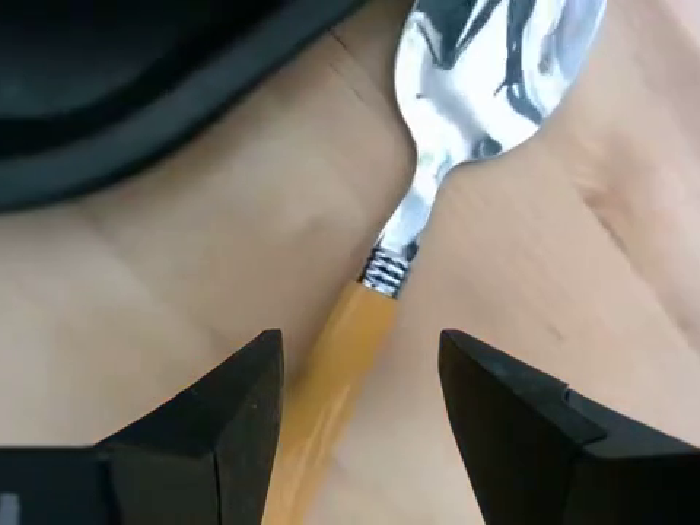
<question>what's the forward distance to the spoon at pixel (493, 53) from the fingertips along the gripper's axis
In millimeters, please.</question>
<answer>25</answer>
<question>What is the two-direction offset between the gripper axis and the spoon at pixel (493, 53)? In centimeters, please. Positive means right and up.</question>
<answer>(+2.9, +6.4)</answer>
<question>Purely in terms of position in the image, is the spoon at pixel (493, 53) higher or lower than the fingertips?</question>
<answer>higher</answer>
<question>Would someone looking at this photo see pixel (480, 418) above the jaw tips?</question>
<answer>no</answer>
